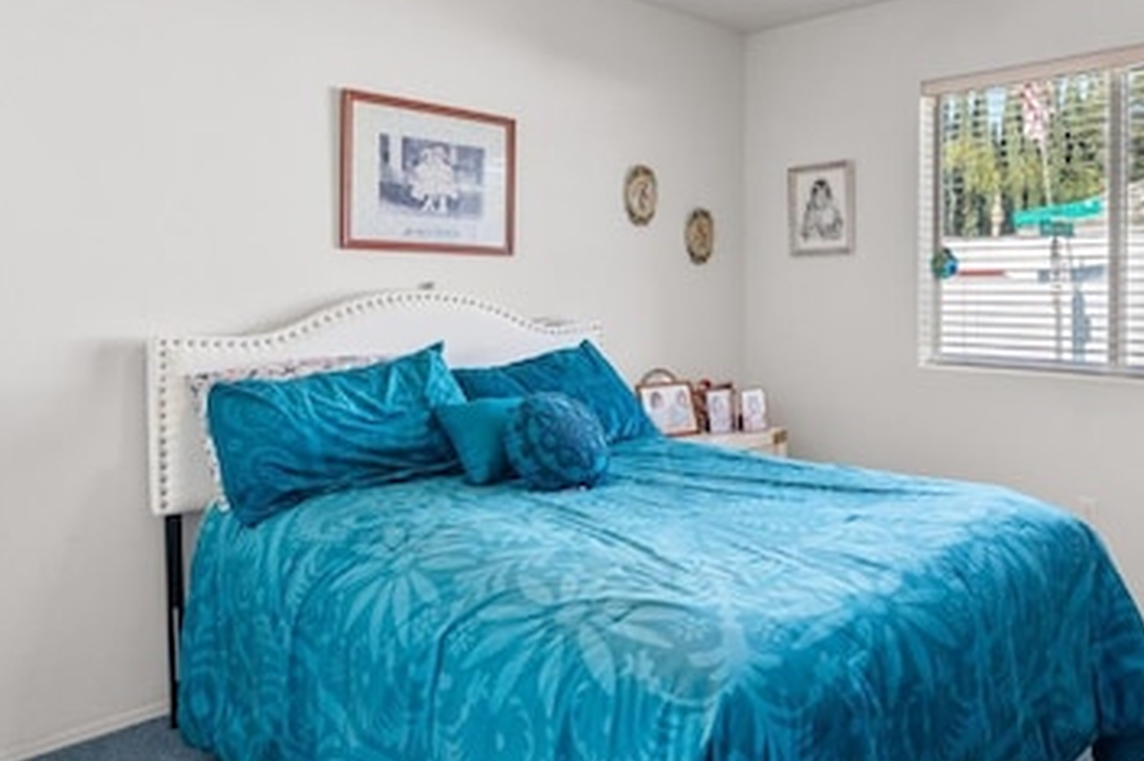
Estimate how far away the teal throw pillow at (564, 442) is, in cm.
265.4
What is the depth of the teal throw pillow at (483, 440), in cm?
272.1
